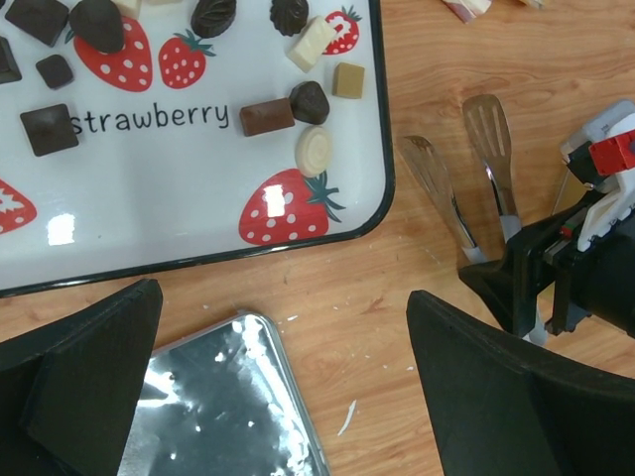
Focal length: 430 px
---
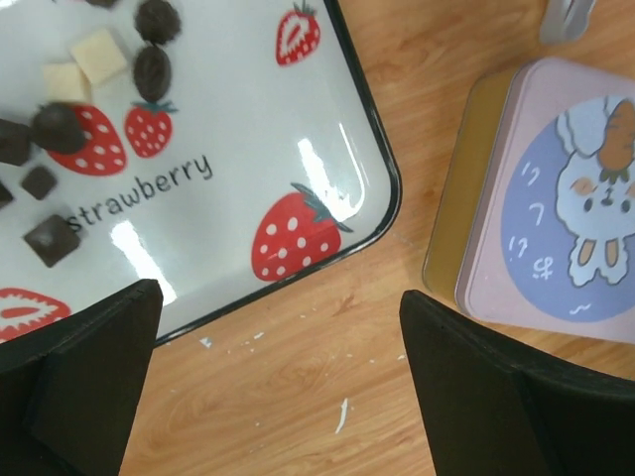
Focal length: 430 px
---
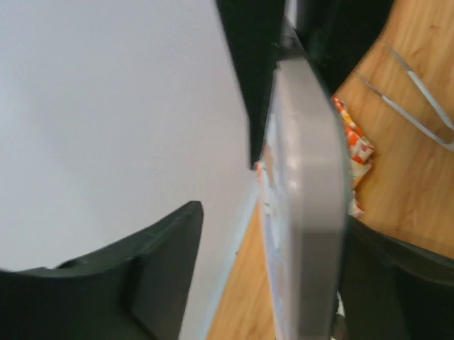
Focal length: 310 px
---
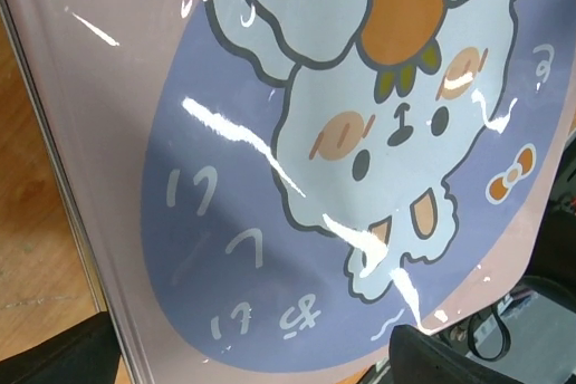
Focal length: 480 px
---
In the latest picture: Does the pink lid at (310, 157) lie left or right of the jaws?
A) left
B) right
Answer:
B
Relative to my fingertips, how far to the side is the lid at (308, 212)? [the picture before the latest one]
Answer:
1.1cm to the right
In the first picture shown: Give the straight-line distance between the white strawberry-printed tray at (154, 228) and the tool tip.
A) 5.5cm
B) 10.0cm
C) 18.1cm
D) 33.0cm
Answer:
C
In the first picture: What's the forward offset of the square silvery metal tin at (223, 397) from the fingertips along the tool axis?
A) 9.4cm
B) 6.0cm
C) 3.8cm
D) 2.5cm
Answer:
C
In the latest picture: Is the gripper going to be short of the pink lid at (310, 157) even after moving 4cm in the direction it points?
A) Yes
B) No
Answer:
B
